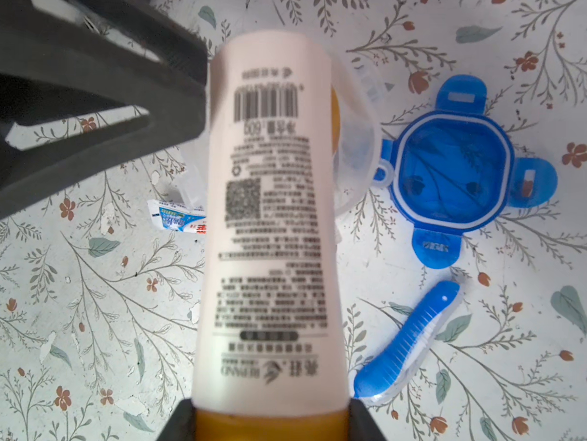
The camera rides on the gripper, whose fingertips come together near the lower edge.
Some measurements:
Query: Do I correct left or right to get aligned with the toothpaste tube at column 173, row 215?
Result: Left
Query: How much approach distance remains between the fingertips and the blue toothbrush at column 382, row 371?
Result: About 10.6 cm
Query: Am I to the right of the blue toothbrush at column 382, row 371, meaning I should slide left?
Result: No
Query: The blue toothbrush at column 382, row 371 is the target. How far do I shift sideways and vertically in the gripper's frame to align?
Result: Right 7.9 cm and down 9.8 cm
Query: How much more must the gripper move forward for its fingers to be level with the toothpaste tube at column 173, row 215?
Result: About 18.5 cm
